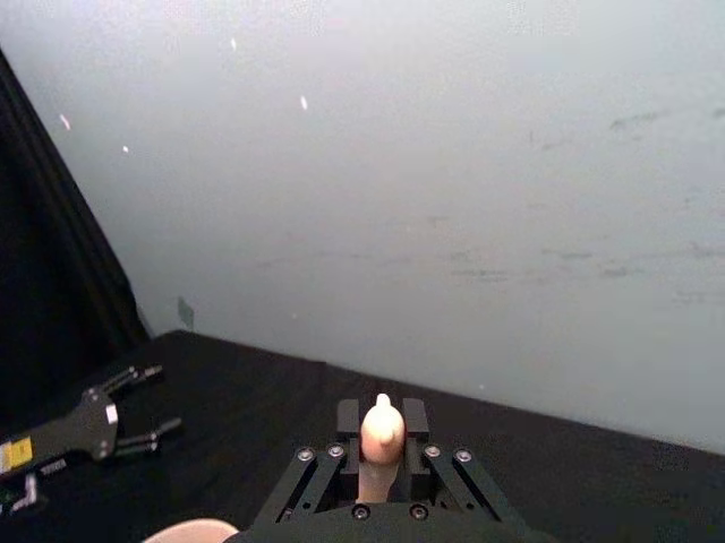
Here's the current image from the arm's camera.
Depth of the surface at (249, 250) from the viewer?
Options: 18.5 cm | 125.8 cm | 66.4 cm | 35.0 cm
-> 66.4 cm
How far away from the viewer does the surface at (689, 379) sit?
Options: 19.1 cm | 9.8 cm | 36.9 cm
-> 36.9 cm
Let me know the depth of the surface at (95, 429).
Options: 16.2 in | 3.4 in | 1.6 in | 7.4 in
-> 16.2 in
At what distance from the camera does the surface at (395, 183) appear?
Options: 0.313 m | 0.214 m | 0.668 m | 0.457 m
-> 0.457 m
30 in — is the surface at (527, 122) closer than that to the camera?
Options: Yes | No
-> Yes
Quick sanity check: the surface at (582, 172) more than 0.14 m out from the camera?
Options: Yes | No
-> Yes
